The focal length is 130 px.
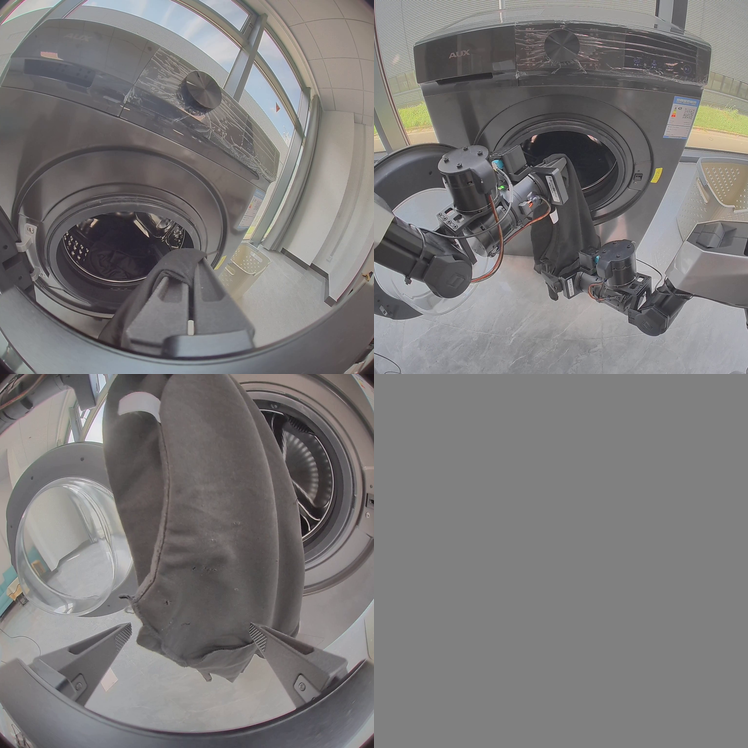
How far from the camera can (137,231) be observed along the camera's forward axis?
493mm

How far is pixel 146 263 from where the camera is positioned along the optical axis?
40.9 cm

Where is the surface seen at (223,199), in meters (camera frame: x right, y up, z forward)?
(0.073, -0.025, 0.245)

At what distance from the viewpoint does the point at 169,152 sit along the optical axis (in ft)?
0.552

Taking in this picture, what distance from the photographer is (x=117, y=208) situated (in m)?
0.162

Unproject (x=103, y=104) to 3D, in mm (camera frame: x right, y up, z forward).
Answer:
(-95, 93, 111)

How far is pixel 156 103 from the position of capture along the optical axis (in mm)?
132

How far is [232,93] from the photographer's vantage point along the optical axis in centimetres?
75.7

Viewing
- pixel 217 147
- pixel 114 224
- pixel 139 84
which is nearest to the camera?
pixel 139 84

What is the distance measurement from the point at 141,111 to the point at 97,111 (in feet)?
0.171

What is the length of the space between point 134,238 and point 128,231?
3.9 centimetres

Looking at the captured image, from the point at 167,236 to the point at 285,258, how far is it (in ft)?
7.162

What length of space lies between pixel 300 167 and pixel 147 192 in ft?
7.445

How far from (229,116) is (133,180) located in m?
0.184

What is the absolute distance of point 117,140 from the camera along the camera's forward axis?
13.5 cm

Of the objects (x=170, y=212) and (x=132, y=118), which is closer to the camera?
(x=132, y=118)

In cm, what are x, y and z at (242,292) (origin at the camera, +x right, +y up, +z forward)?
(34.9, -67.4, 62.1)

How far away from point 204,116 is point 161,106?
6.0 centimetres

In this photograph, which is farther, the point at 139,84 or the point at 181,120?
the point at 181,120

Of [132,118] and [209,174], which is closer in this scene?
[132,118]

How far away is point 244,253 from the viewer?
85.9 cm

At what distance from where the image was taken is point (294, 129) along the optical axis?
1.539 meters

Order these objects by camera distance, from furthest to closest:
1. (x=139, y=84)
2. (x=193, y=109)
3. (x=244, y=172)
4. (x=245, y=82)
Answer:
(x=245, y=82) → (x=244, y=172) → (x=193, y=109) → (x=139, y=84)
